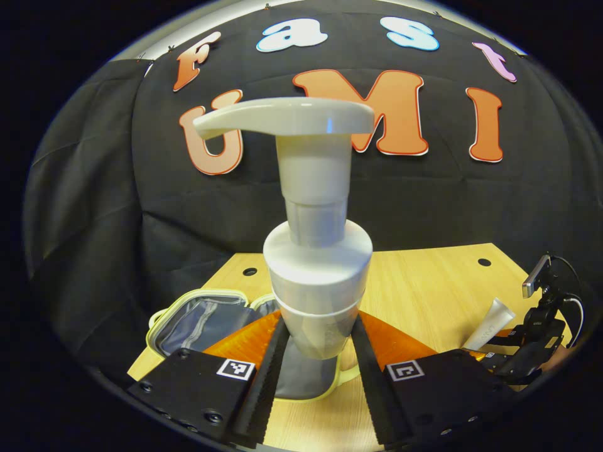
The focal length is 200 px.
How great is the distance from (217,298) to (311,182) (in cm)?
58.1

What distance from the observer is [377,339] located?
0.307 feet

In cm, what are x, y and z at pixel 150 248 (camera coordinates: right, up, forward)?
(-73.9, -11.8, 76.8)

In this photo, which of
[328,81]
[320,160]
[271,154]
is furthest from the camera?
[271,154]

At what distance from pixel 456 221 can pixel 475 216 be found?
93mm

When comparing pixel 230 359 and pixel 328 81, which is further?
pixel 328 81

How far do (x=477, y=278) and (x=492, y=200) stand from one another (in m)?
0.365

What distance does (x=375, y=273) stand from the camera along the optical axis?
624 millimetres

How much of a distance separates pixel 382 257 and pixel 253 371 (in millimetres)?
722

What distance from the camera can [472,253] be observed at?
1.852 ft

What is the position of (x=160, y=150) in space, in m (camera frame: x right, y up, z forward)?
(-0.567, 0.338, 0.597)

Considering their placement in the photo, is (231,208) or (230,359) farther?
(231,208)

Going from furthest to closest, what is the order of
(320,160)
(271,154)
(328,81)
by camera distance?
1. (271,154)
2. (328,81)
3. (320,160)

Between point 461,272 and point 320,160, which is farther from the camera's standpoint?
point 461,272

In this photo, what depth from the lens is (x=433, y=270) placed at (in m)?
0.556

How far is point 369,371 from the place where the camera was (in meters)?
0.065

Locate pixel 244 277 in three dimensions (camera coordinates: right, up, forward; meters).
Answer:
(-0.200, -0.199, 0.658)

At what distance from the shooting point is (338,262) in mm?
77

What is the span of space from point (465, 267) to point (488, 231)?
0.891 ft

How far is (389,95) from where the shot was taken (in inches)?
16.55

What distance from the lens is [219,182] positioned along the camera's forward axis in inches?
25.70

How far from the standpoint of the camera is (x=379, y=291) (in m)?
0.539

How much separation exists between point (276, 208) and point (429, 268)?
22.93 inches
